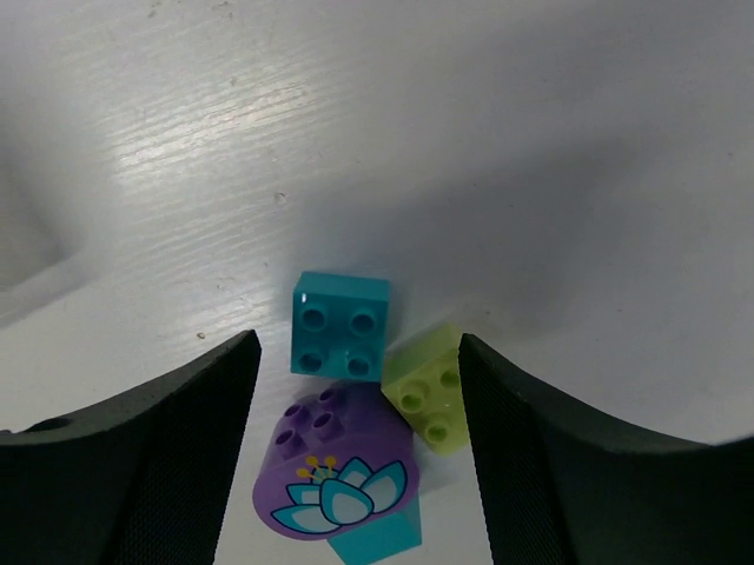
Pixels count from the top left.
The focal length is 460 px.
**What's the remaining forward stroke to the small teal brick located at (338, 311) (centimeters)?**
About 0.7cm

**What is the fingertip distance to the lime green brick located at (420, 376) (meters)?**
About 0.025m

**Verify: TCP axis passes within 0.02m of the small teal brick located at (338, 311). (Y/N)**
Y

